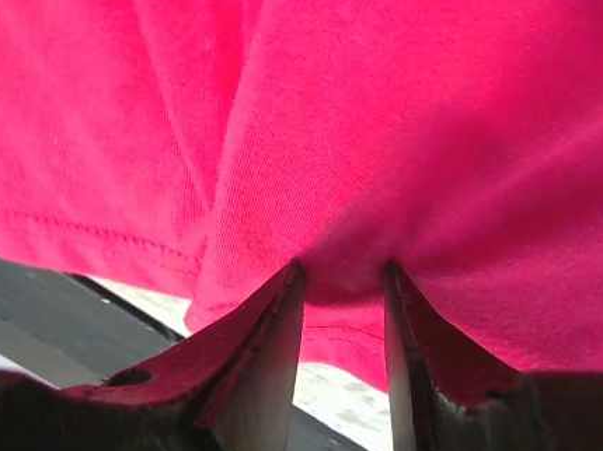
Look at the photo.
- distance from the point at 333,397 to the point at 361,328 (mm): 65
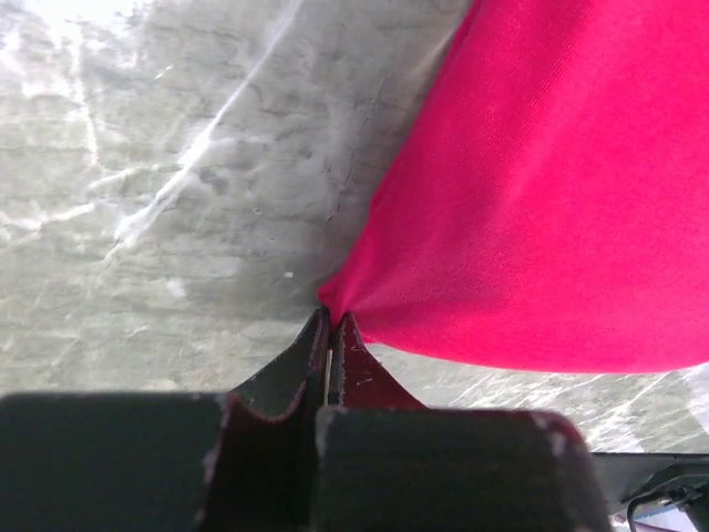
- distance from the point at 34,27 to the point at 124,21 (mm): 16
